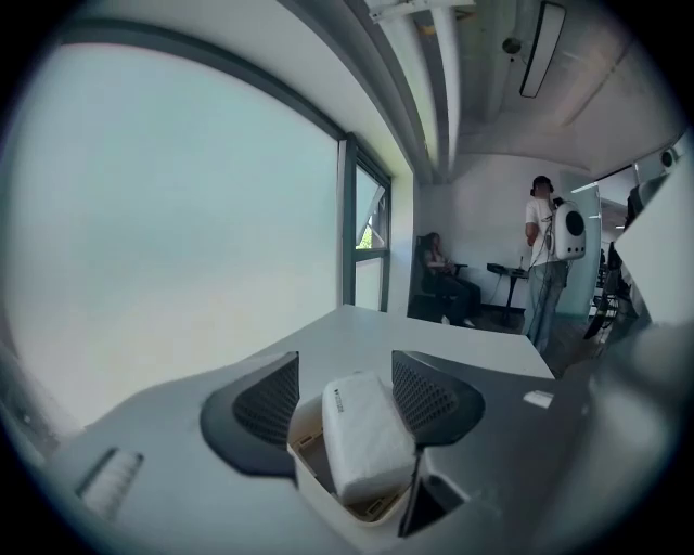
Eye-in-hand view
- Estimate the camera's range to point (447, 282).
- Somewhere near 2.07 metres.
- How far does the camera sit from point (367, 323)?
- 0.48 metres.
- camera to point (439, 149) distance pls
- 1.32 metres, roughly.
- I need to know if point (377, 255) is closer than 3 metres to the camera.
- yep
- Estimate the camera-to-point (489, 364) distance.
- Its depth is about 0.26 metres.
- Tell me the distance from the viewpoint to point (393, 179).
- It's roughly 1.72 metres from the lens.
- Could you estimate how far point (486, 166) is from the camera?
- Close to 1.82 metres.
